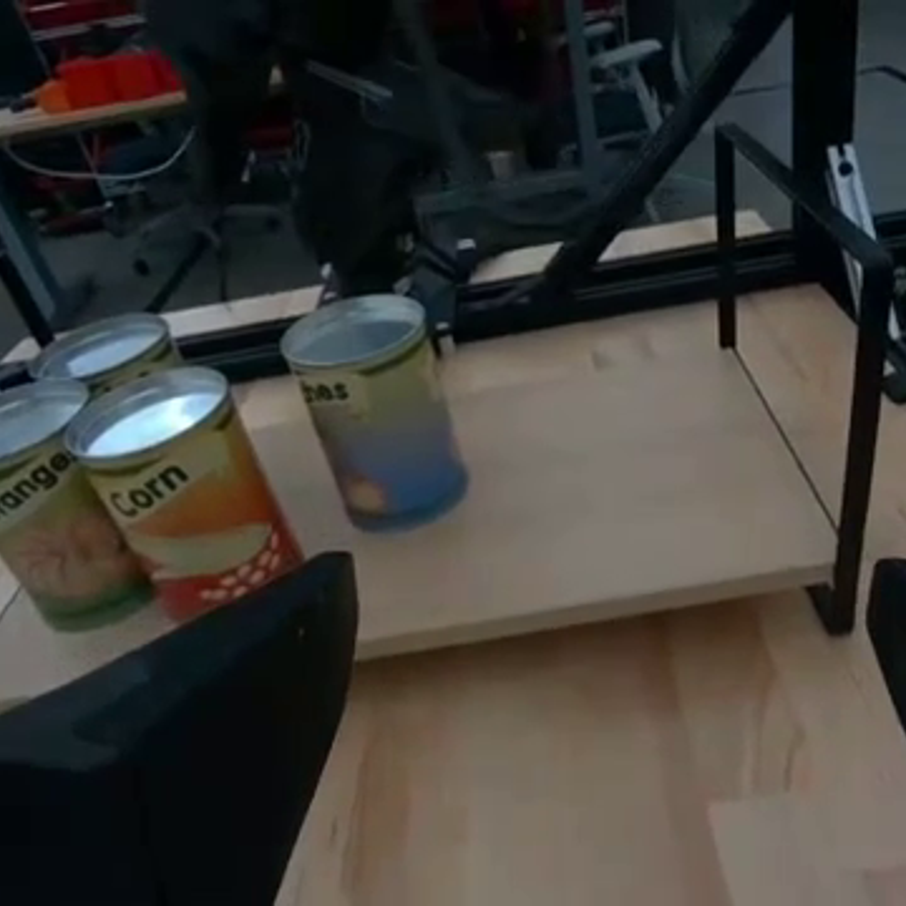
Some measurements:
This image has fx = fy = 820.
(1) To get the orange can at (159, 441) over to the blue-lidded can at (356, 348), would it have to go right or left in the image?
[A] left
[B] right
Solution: B
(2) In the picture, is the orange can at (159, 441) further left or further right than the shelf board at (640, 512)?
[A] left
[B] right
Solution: A
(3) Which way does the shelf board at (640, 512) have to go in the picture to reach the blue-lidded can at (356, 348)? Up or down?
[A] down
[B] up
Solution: B
